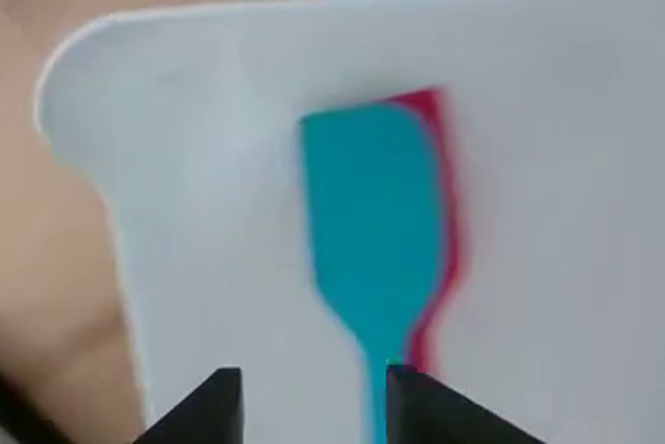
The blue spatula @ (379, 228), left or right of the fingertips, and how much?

Approximately 0.026 meters to the right.

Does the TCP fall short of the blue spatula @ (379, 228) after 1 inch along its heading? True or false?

true

